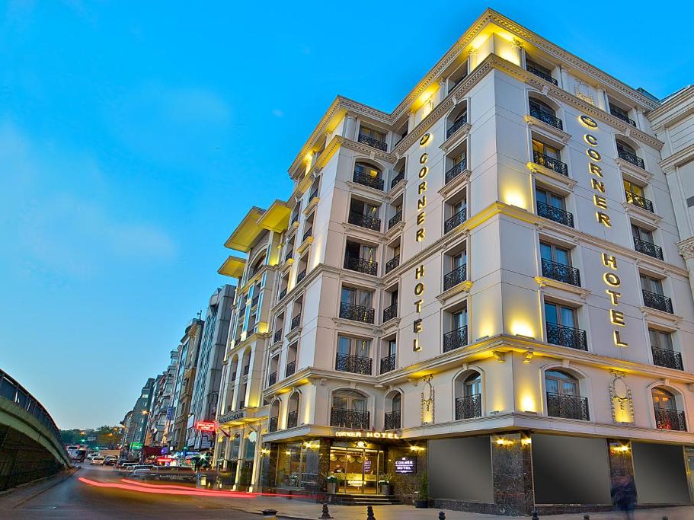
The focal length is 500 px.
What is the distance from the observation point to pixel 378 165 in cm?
3449

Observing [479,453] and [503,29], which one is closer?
[479,453]

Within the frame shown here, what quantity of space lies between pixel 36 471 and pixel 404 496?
25593 mm

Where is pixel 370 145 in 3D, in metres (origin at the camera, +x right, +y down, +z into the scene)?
(1.64, -7.97, 34.81)

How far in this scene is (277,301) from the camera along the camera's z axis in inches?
1491

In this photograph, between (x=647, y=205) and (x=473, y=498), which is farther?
(x=647, y=205)

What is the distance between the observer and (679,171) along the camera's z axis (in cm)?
2879

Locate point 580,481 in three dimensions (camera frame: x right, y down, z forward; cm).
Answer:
(902, 855, 1916)

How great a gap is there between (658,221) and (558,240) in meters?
8.59

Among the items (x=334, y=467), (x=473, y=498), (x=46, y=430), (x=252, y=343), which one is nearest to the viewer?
(x=473, y=498)

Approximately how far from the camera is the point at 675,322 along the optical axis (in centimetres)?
2442

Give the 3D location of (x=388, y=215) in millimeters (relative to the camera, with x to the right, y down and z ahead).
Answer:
(2703, -2894, 32908)

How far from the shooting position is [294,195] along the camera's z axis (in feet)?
132

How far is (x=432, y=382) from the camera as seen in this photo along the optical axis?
76.5 feet

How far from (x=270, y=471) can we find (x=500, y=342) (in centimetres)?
1879

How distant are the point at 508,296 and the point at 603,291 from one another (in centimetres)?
591

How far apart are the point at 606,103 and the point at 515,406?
69.3 ft

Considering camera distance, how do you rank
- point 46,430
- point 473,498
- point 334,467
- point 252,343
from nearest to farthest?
1. point 473,498
2. point 334,467
3. point 46,430
4. point 252,343

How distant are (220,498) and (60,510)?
9.45m

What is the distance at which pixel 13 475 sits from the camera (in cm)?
2373

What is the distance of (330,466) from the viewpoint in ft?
84.9

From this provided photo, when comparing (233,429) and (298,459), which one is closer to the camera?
(298,459)

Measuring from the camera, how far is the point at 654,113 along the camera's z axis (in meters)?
31.1
